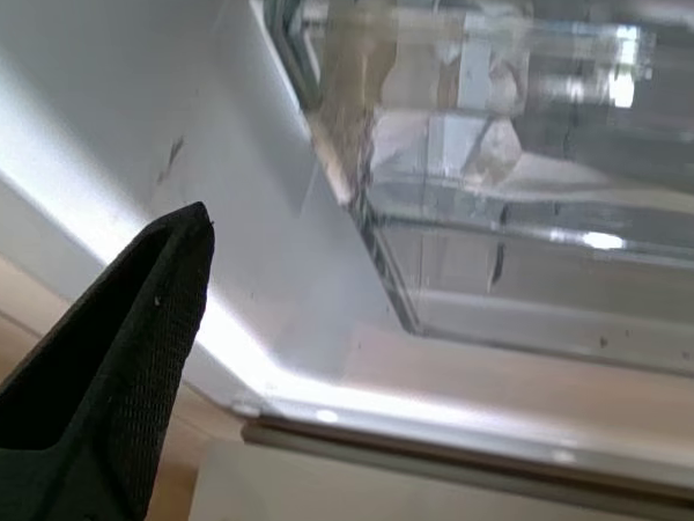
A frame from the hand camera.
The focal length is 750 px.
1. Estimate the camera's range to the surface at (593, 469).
~25.6 centimeters.
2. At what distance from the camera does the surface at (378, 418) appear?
~26.8 centimeters.
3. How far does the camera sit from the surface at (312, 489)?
~27.4 centimeters.
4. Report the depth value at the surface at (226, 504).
~27.8 centimeters.
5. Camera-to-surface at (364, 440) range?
~27.7 centimeters.
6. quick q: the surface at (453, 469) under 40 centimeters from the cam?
Yes.
